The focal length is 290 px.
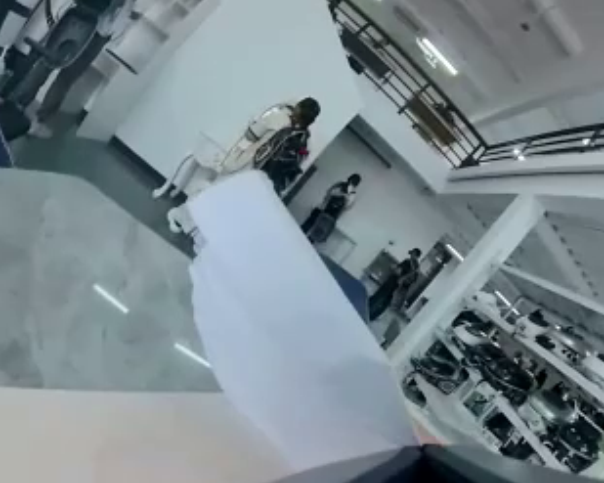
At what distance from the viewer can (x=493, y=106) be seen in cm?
578.5

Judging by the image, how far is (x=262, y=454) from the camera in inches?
9.85

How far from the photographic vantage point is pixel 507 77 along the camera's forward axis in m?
5.556

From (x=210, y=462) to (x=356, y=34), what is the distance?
5.606 meters

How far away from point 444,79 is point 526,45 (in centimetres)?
244.1

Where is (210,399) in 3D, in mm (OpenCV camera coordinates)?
(-103, 155, 288)

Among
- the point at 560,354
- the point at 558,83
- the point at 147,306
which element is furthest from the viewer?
the point at 558,83

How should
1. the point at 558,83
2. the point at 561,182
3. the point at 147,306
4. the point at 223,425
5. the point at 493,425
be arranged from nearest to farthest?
the point at 223,425, the point at 147,306, the point at 493,425, the point at 561,182, the point at 558,83

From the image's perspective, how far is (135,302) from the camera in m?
0.366

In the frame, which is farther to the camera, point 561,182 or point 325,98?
point 325,98

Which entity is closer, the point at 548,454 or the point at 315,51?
the point at 548,454

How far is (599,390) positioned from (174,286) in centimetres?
174.9

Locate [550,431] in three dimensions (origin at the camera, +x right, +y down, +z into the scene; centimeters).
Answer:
(124.8, 98.6, 95.8)

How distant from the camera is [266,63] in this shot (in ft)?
10.531

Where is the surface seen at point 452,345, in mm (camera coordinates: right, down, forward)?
(1172, 818, 2038)

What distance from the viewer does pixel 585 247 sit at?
239.1 centimetres

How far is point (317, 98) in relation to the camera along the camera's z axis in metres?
3.243

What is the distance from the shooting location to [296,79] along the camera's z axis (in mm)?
3227

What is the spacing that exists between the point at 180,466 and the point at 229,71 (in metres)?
3.709

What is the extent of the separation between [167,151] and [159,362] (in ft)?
11.805

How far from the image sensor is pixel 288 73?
10.556 feet

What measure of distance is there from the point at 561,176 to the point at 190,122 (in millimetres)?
3790
